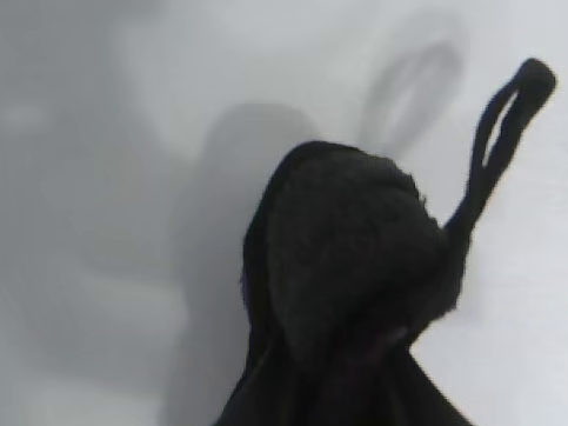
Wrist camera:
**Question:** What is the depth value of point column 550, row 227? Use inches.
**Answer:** About 6.2 in

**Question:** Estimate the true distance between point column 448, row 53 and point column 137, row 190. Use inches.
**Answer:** About 3.7 in

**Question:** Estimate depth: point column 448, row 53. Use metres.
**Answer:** About 0.157 m

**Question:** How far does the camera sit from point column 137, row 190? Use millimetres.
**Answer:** About 173 mm

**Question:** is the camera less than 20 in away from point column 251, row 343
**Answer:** Yes

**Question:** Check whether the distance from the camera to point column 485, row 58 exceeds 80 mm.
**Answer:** Yes

